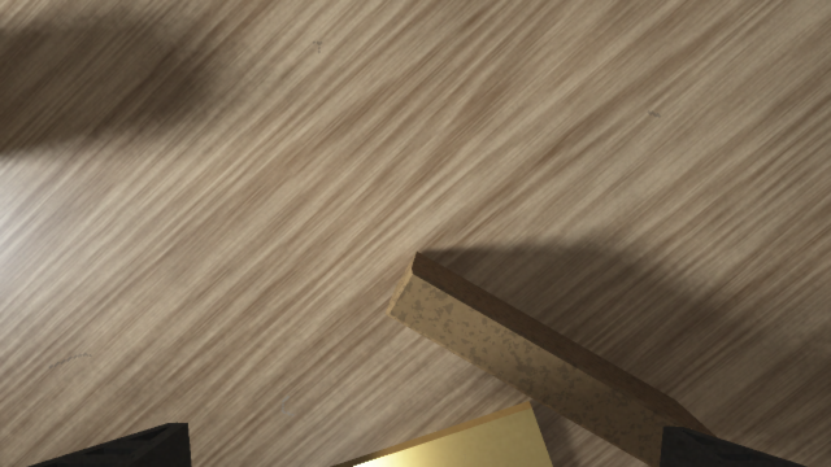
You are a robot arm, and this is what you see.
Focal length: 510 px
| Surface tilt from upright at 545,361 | 90° |
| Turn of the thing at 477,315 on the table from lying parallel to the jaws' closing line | 30° |
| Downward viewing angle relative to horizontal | 84° |
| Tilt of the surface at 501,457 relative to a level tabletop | 0° |
